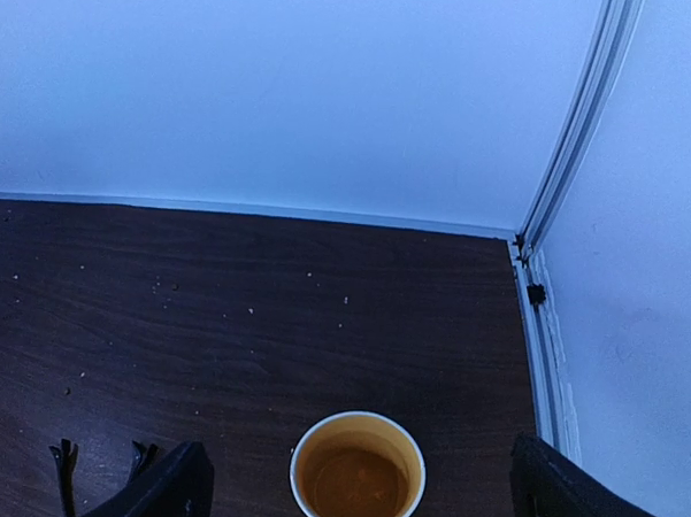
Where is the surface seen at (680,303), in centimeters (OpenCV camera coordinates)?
(27.3, 3.7, 23.5)

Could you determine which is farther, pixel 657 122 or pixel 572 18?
pixel 572 18

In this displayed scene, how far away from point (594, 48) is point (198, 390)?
1.902ft

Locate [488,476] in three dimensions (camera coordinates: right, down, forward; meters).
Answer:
(0.138, 0.213, 0.323)

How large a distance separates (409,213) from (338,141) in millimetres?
151

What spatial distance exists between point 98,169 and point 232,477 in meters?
0.531

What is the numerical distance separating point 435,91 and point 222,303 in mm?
357

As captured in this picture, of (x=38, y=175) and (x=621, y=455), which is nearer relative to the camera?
(x=621, y=455)

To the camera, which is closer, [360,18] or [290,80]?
[360,18]

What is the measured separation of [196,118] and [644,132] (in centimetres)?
53.7

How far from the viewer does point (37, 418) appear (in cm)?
33.1

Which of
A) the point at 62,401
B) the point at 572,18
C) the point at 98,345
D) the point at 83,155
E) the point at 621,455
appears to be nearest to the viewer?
the point at 621,455

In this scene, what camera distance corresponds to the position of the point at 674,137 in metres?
0.247

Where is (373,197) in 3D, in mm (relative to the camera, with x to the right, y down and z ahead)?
(39, -87, 548)

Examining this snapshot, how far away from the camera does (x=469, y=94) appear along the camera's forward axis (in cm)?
41.6

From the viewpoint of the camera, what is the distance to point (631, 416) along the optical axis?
269 mm

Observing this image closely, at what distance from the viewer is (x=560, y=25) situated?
33.1cm

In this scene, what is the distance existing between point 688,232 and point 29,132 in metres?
0.907

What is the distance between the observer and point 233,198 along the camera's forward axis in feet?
1.898

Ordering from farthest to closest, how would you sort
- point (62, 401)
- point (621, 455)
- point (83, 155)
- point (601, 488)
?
point (83, 155)
point (62, 401)
point (621, 455)
point (601, 488)

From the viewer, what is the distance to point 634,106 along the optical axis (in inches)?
12.10

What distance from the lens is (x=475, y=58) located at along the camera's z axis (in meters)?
0.382

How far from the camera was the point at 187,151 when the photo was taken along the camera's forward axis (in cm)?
52.2
